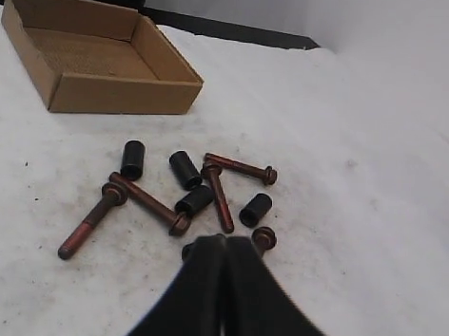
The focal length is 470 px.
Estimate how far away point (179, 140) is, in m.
0.45
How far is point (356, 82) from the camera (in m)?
0.88
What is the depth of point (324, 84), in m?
0.79
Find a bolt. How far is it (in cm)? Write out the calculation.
Location: (263, 238)
Edge pixels: (257, 228), (271, 248)
Size in the image = sqrt((271 - 257)**2 + (248 - 228)**2) = 24 px
Actual size ~ 1.9 cm
Distance = focal length * actual size / size in the image = 470 * 1.9 / 24 = 37.2 cm
